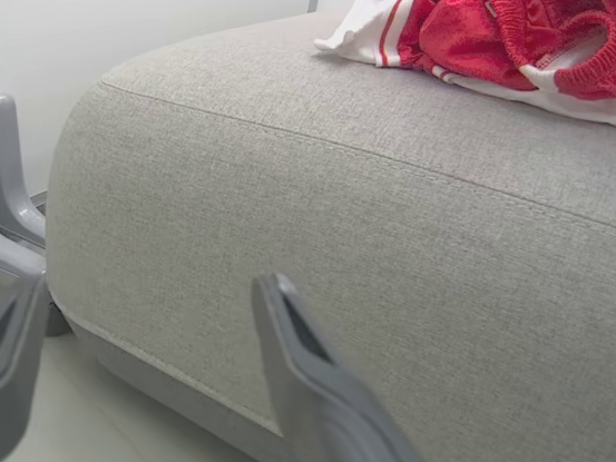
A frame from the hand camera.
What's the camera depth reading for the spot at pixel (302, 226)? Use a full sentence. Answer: Looking through the camera, the spot at pixel (302, 226) is about 35.4 cm away.
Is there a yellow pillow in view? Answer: No, there is no yellow pillow in view.
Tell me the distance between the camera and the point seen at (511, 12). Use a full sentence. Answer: In camera coordinates, the point seen at (511, 12) has a depth of 38.1 cm.
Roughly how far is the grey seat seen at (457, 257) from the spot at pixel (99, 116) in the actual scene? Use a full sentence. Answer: The grey seat seen at (457, 257) and the spot at pixel (99, 116) sit about 27.8 cm from each other.
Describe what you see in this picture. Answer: A light grey upholstered piece of furniture, like a sofa or ottoman, fills most of the view, with crumpled red and white fabric lying on top and grey gripper fingers in the foreground.
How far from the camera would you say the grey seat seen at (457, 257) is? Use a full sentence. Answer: The photo places the grey seat seen at (457, 257) at a depth of 33.0 cm.
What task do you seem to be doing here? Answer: It looks like you may be about to pick up or tidy the red and white fabric, though the photo alone doesn't make that certain.
